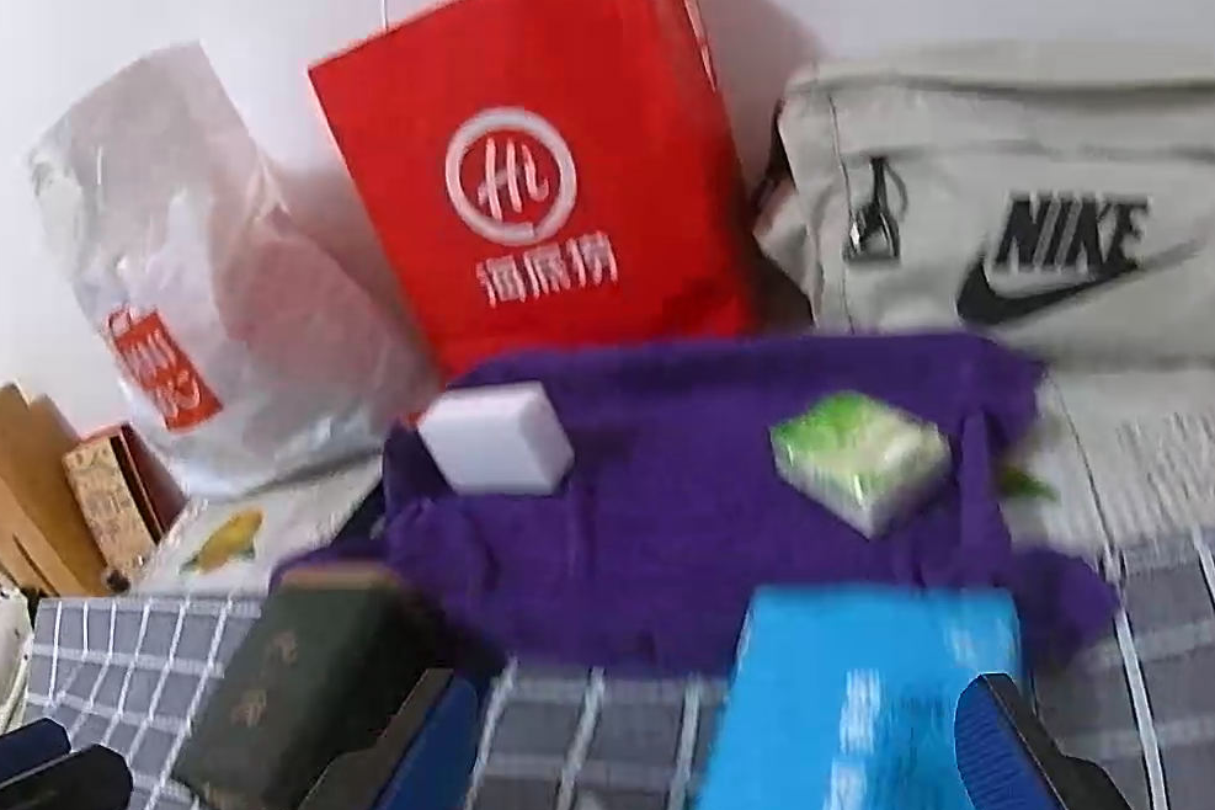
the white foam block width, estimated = 2.4 in
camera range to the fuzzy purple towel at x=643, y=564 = 13.9 in
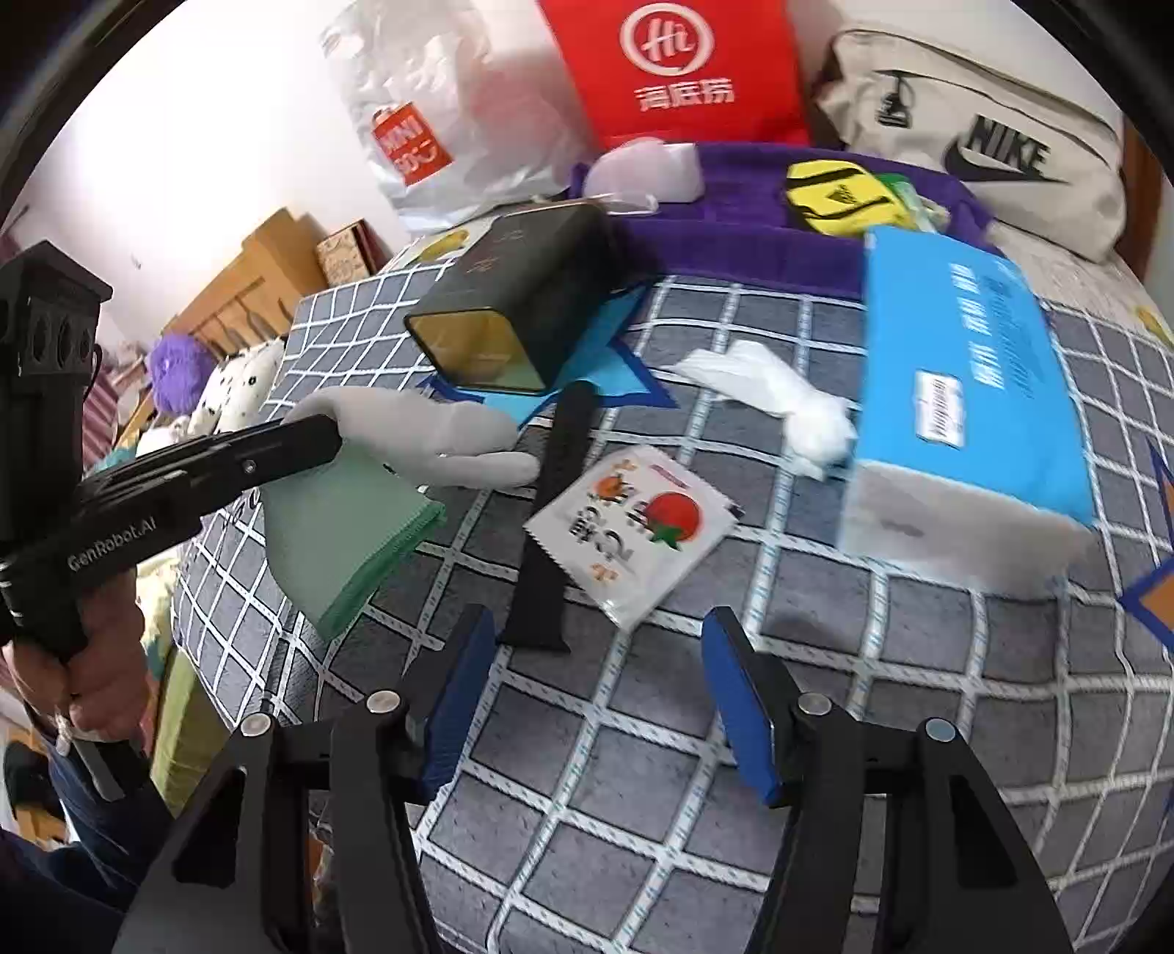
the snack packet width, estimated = 2.5 in
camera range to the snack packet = 6.9 in
